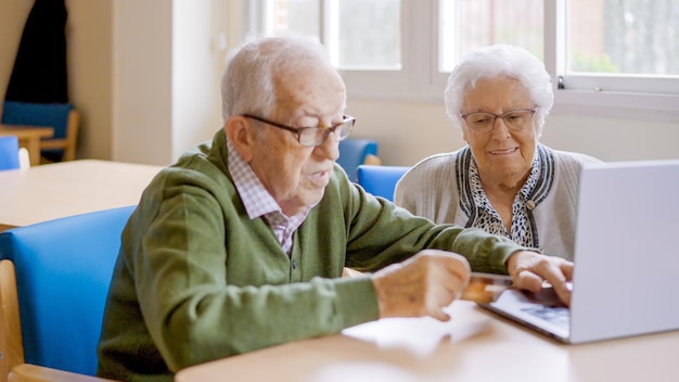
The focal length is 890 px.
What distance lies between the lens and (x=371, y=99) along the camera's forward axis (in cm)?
449

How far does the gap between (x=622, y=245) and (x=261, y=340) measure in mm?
527

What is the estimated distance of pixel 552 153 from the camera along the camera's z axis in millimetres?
2354

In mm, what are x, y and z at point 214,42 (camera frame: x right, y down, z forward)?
(-726, -858, 5160)

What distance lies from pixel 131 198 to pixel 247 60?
5.06 feet

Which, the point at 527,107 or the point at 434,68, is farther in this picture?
the point at 434,68

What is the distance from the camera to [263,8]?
5121 millimetres

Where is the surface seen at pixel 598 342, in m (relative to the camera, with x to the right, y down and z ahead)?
(0.38, 0.22, 1.32)

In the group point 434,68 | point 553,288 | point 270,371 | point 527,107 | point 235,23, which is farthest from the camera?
point 235,23

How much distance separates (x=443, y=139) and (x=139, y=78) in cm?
199

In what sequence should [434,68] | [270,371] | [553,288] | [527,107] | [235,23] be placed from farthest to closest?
1. [235,23]
2. [434,68]
3. [527,107]
4. [553,288]
5. [270,371]

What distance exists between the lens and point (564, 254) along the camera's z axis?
7.28 ft

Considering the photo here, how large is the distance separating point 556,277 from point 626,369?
0.33 meters

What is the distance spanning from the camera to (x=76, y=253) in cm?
171

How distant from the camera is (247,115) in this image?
1.54 meters

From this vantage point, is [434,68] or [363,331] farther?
[434,68]

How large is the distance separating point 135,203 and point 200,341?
1.70 m

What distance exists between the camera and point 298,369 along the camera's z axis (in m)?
1.20

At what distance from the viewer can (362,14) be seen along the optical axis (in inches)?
183

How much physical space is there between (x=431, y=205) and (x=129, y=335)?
3.33ft

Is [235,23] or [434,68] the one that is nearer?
[434,68]

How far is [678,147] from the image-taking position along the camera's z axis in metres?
3.05

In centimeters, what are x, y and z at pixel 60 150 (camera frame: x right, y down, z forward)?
(-189, -28, 604)
